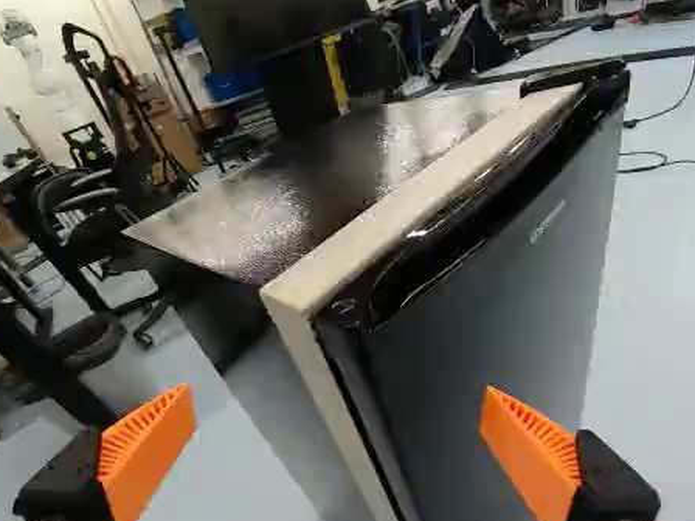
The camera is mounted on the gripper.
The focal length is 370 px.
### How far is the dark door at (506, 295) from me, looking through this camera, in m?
0.301 m

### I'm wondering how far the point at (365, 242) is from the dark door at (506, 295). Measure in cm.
13.3 cm

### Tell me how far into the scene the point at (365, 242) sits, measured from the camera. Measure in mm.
253 mm

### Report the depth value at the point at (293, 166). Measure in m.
0.483 m

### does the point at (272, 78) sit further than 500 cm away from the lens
nope

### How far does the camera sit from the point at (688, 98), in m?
2.500 m

